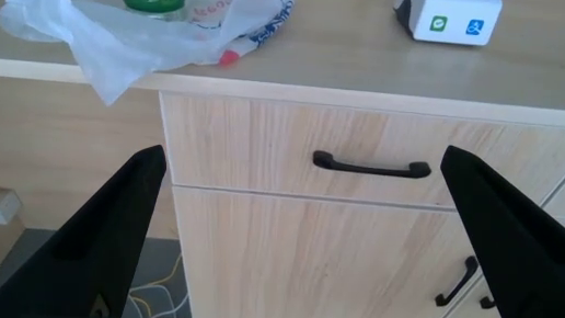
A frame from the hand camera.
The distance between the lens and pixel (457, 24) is forty-three centimetres.
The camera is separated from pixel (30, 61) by thirty-three centimetres.
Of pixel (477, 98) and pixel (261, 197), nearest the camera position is pixel (477, 98).
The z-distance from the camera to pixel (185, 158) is forty centimetres.
